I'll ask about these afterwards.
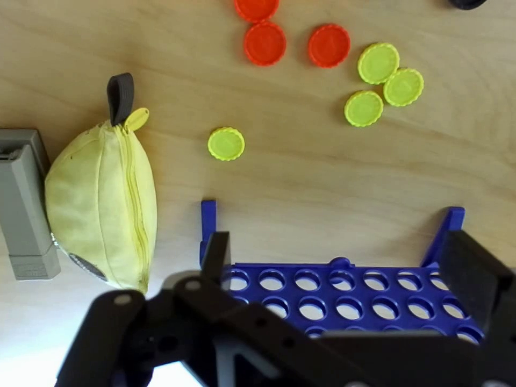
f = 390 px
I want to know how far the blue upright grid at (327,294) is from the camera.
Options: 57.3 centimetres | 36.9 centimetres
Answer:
36.9 centimetres
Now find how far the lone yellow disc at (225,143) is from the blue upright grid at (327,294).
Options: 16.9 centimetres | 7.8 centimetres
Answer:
16.9 centimetres
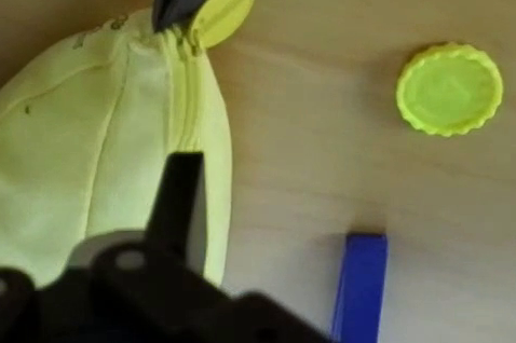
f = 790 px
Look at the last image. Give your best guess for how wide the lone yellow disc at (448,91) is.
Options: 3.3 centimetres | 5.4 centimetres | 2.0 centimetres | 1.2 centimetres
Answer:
3.3 centimetres
